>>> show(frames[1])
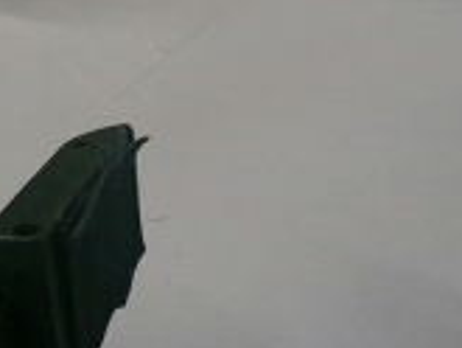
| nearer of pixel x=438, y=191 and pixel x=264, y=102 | pixel x=438, y=191 |
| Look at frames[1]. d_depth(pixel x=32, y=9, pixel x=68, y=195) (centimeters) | 26.3 |
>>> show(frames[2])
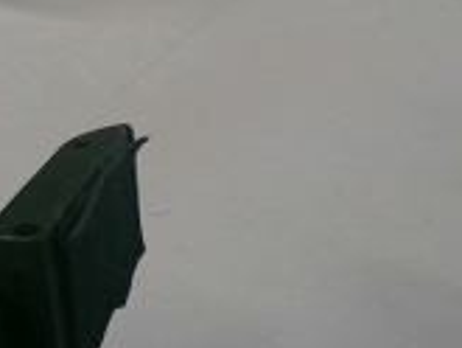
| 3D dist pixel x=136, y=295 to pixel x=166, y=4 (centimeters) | 19.2 |
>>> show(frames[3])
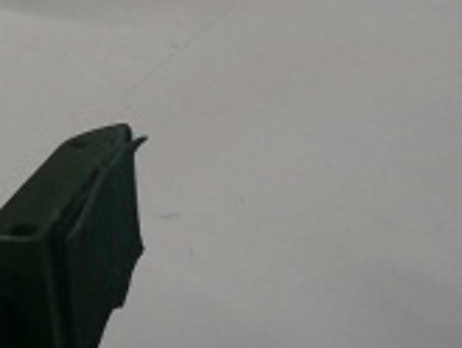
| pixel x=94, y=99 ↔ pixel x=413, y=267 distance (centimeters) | 15.1 |
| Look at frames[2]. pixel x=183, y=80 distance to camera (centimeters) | 26.0 |
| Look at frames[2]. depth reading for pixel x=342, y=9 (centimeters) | 29.6 |
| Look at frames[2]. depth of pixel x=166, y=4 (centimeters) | 32.0 |
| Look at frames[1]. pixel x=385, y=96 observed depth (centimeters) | 23.8 |
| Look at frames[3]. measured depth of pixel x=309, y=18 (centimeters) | 29.5 |
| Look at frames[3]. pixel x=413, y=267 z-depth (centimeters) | 17.1 |
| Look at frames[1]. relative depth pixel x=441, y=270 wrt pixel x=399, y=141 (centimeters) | -4.6 |
